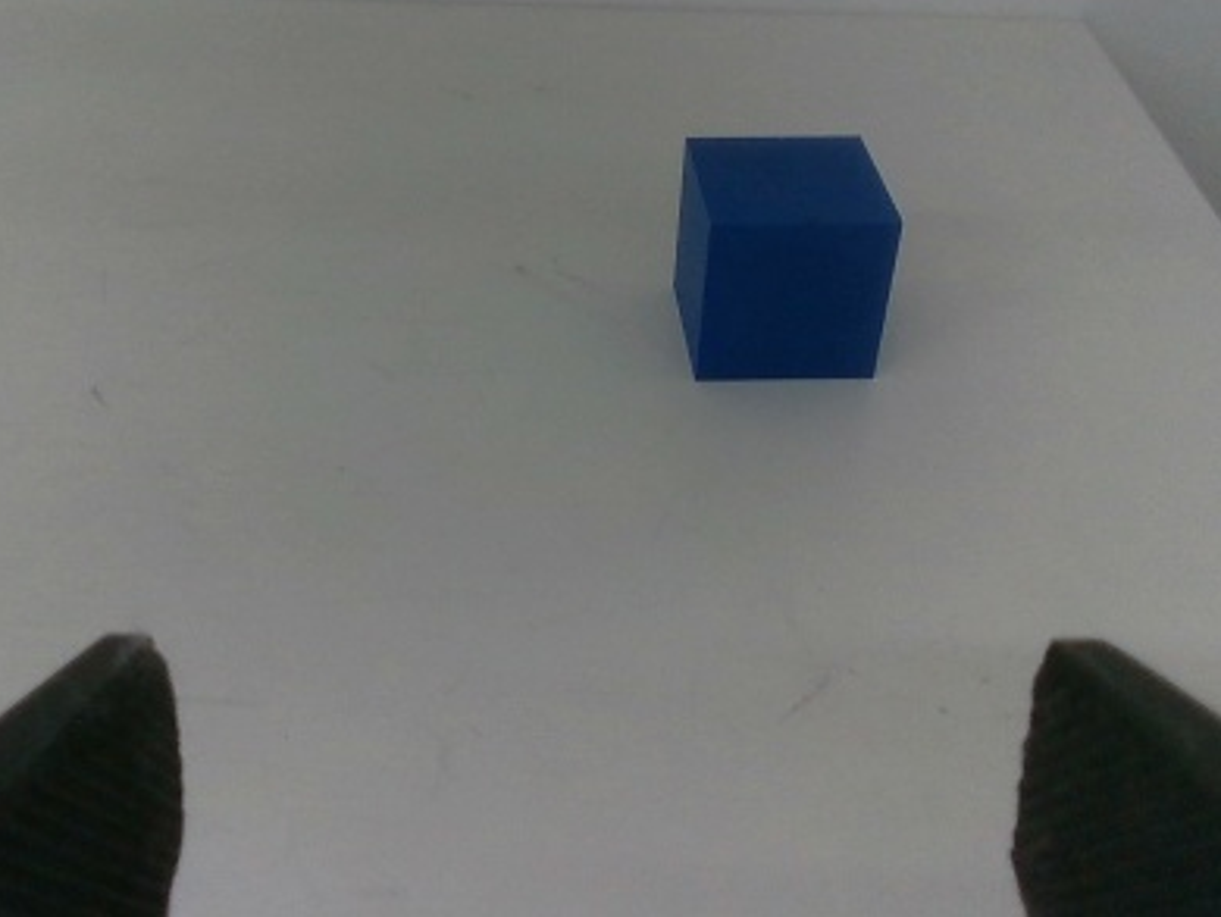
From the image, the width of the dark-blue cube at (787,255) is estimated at 61 mm.
